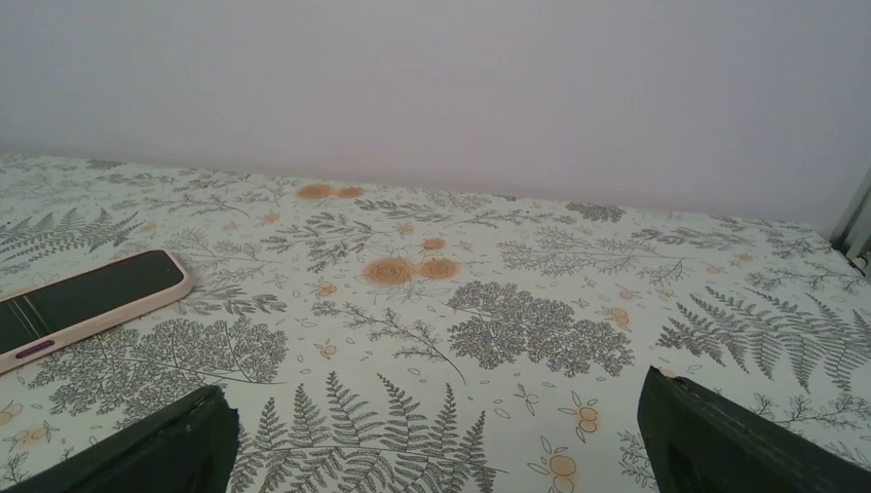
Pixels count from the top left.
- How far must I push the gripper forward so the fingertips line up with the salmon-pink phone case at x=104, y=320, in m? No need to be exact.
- ~0.17 m
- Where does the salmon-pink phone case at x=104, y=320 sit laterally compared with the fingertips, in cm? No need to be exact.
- 24 cm left
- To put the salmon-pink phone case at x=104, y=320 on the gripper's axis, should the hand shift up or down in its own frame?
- down
